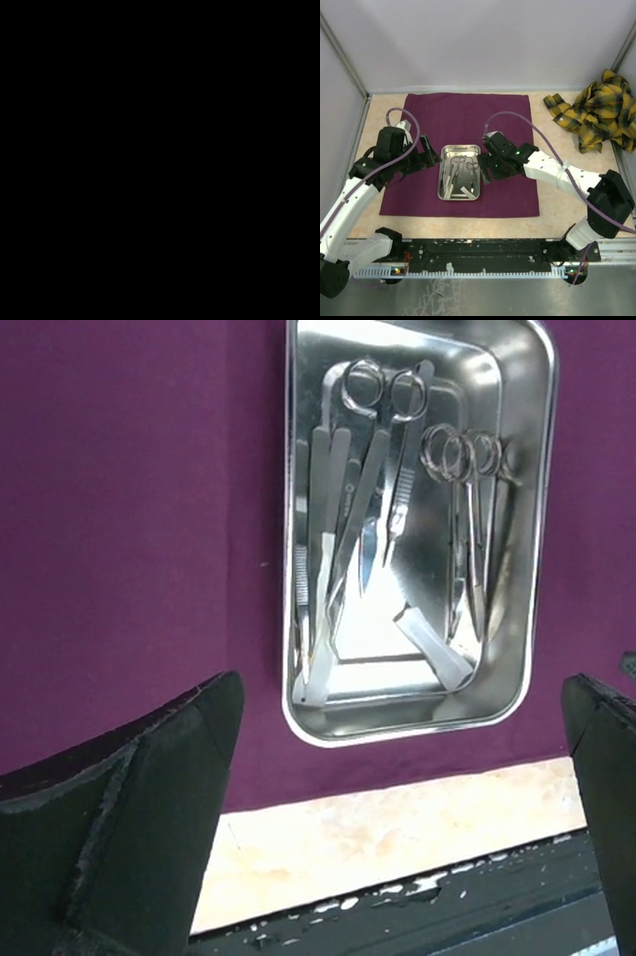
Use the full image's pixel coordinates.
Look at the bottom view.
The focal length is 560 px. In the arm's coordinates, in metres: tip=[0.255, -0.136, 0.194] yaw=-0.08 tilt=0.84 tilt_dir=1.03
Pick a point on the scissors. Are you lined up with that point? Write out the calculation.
Scissors: pixel (470, 510)
Spot straight below the gripper: (261, 611)
Offset right in the picture ≈ 0.137 m
Offset up in the picture ≈ 0.059 m
Picture right, in the arm's axes = (cos(yaw), sin(yaw)) = (cos(-0.08), sin(-0.08)) = (0.997, -0.080)
Picture up, in the arm's axes = (-sin(yaw), cos(yaw)) = (0.080, 0.997)
Move = offset right × picture right + offset up × picture up = 0.137 × (0.997, -0.080) + 0.059 × (0.080, 0.997) = (0.141, 0.048) m
New position = tip + move = (0.255, -0.136) + (0.141, 0.048) = (0.396, -0.088) m
Distance to move = √(0.141² + 0.048²) = 0.149 m
Lined up (within 0.02 m)? 0.149 ≥ 0.02, so no
